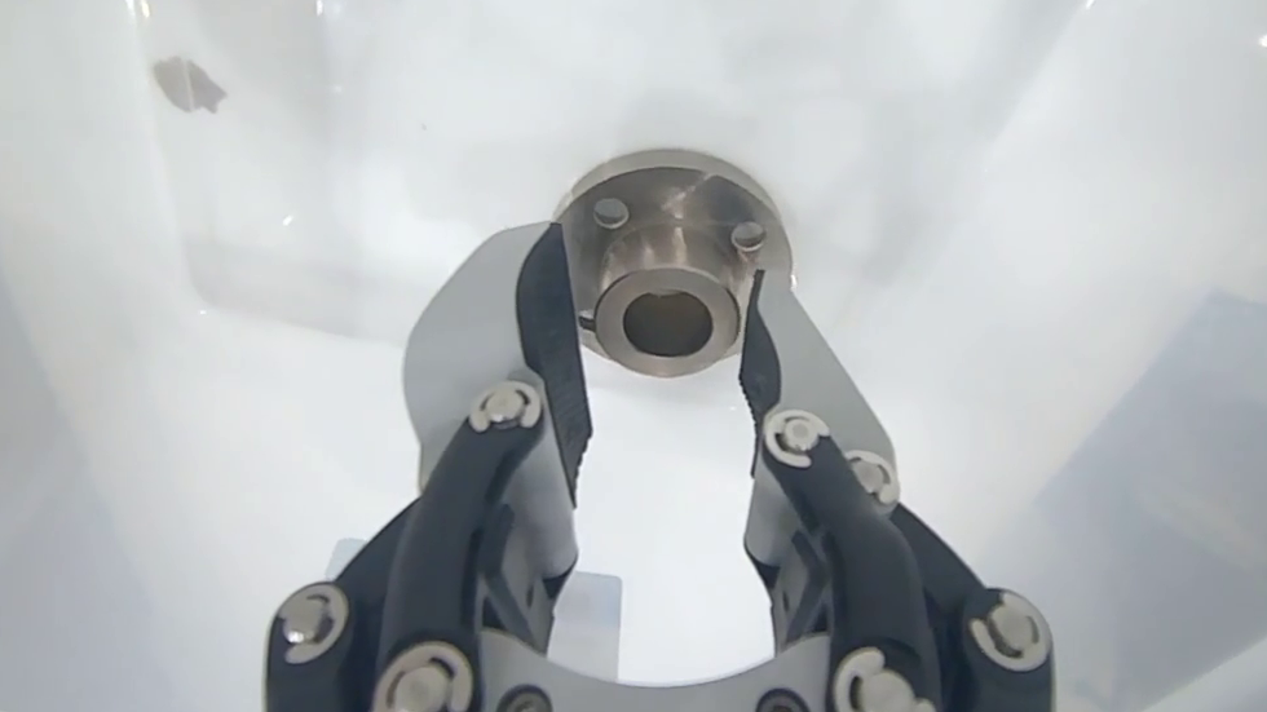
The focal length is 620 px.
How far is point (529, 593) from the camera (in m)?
0.087
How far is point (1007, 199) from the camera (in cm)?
13.5
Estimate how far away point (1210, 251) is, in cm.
14.2
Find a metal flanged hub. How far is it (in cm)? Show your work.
Location: (670, 235)
Endpoints: (655, 151), (702, 368)
Size in pixels = sqrt((702 - 655)**2 + (368 - 151)**2) = 222 px
Physical size ~ 4.9 cm
Distance = focal length * physical size / size in pixels = 620 * 4.9 / 222 = 13.7 cm
